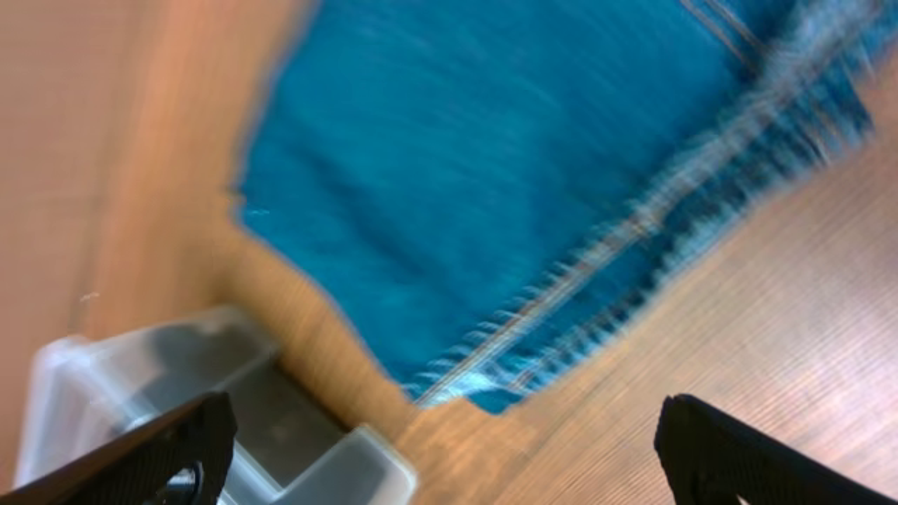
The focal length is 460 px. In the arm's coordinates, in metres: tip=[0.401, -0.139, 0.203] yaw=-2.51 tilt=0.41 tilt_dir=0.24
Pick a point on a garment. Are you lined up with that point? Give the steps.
Garment: pixel (515, 149)
Where the gripper would land: (561, 238)
Error right in the picture ~ -0.029 m
Error up in the picture ~ 0.046 m
Picture right, in the arm's axes = (cos(yaw), sin(yaw)) = (cos(-2.51), sin(-2.51)) = (-0.807, -0.590)
Picture up, in the arm's axes = (-sin(yaw), cos(yaw)) = (0.590, -0.807)
Move = error right * picture right + error up * picture up = -0.029 * (-0.807, -0.590) + 0.046 * (0.590, -0.807) = (0.051, -0.020) m
Target = tip + move = (0.401, -0.139) + (0.051, -0.020) = (0.452, -0.159) m
Length of the move = sqrt(0.051**2 + (-0.020)**2) = 0.055 m
Lined up (within 0.02 m)? 0.055 >= 0.02, so no
